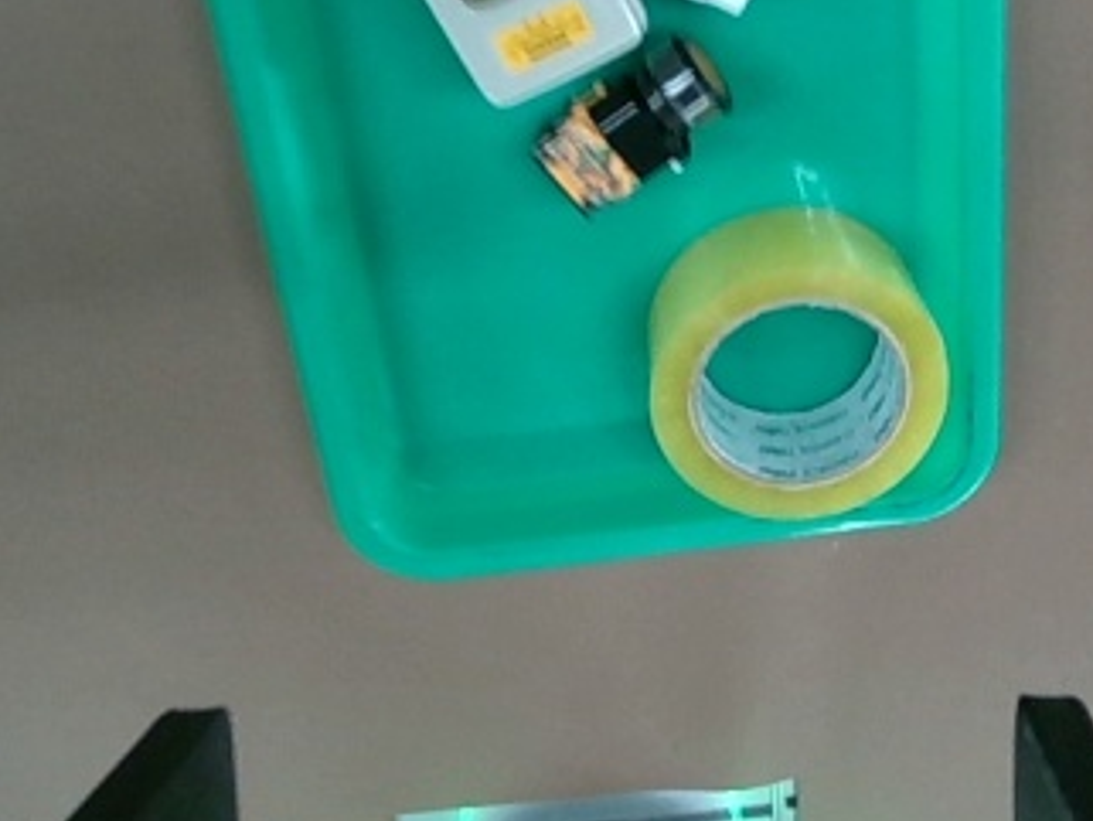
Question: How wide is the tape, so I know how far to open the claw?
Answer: Close to 10.7 cm.

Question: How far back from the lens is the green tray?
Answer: Roughly 51.2 cm from the viewpoint.

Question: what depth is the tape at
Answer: 51.0 cm, roughly.

